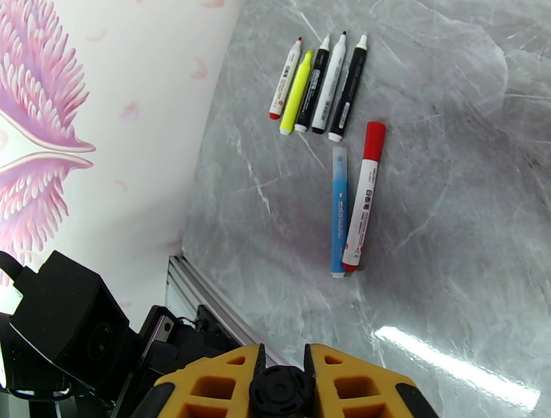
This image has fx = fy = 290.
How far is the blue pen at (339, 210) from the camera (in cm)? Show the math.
Actual size ≈ 13.3 cm
Opposite edges: (338, 278), (341, 147)
Apparent size = sqrt((341 - 338)^2 + (278 - 147)^2) = 131 px
Depth = focal length * actual size / apparent size = 290 * 13.3 / 131 = 29.4 cm
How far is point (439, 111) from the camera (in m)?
0.219
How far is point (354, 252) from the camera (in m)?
0.266
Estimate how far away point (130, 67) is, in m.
0.508
